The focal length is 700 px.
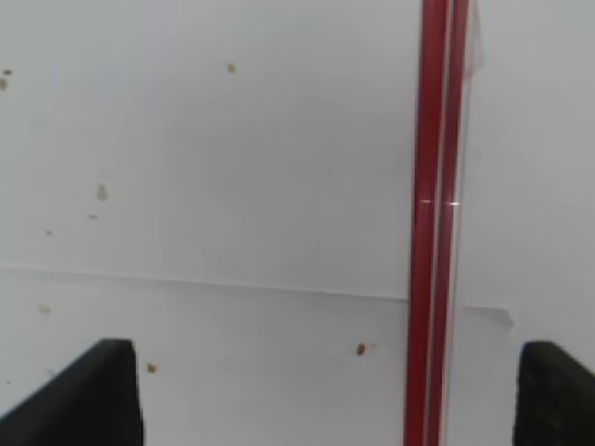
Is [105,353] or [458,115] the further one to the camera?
[458,115]

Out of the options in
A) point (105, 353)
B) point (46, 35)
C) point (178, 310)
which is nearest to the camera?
point (105, 353)

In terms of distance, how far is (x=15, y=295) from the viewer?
190mm

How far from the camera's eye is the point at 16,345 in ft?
0.642

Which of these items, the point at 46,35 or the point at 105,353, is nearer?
the point at 105,353

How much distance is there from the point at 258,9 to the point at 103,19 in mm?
36

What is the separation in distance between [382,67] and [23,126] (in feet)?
0.290

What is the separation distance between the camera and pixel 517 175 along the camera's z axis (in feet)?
0.577

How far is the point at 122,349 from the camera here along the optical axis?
0.114m

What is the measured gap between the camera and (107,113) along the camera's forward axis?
0.172 m

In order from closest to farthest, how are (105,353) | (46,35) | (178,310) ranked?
(105,353) → (46,35) → (178,310)

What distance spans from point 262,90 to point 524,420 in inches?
3.80

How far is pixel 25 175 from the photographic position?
0.584 feet

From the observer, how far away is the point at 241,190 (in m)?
0.179

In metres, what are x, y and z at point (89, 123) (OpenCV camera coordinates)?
(-0.051, -0.024, 0.173)

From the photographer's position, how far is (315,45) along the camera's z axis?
0.542ft

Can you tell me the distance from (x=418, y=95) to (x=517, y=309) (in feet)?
0.218

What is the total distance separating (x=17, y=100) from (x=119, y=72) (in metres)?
0.026

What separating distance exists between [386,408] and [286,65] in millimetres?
102

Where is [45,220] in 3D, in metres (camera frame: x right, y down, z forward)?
(-0.064, -0.001, 0.182)

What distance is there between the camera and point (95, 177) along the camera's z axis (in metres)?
0.178

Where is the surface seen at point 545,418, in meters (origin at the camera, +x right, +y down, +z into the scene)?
(0.037, 0.029, 0.104)

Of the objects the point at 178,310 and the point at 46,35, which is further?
the point at 178,310
